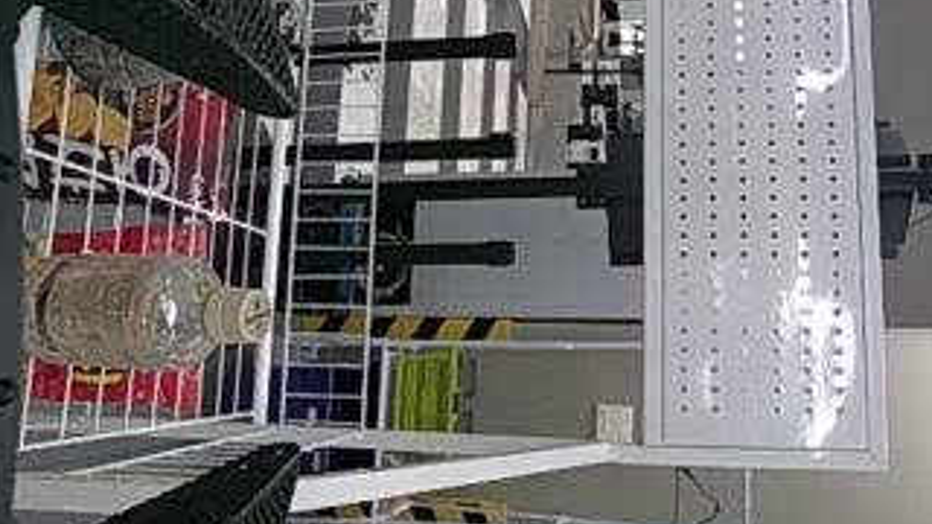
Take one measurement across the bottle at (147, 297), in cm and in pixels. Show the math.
Real span ≈ 6.0 cm
Opposite edges: (147, 257), (147, 371)
Span in the image = 371 - 257 = 114 px
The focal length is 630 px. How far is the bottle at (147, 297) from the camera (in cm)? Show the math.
Distance = focal length · real span / span in the image = 630 · 6.0 / 114 = 33.2 cm
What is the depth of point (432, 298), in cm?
229.9
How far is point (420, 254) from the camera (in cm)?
178.9
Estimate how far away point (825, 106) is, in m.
0.540
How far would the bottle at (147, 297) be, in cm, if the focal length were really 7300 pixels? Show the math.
Distance = focal length · real span / span in the image = 7300 · 6.0 / 114 = 384.2 cm
